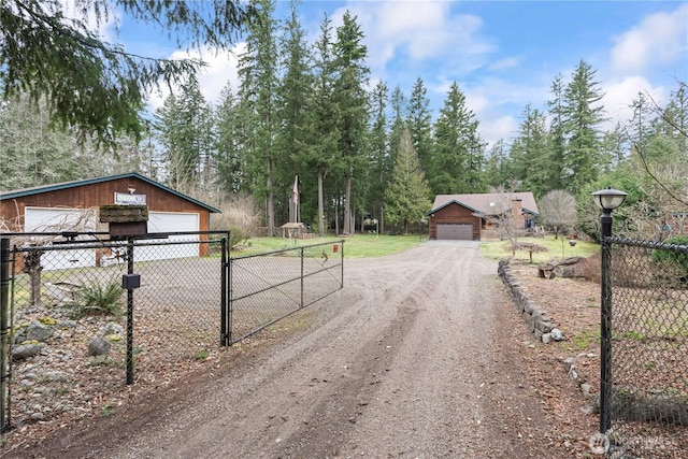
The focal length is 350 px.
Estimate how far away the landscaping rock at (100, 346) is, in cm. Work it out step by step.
Endpoints: (87, 346), (110, 346)
Actual size ~ 27.7 cm
Apparent size = 110 - 87 = 23 px
Depth = focal length * actual size / apparent size = 350 * 27.7 / 23 = 421.5 cm
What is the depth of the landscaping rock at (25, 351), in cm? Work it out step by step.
Endpoints: (11, 352), (42, 348)
Actual size ~ 36.4 cm
Apparent size = sqrt((42 - 11)**2 + (352 - 348)**2) = 31 px
Depth = focal length * actual size / apparent size = 350 * 36.4 / 31 = 411.0 cm
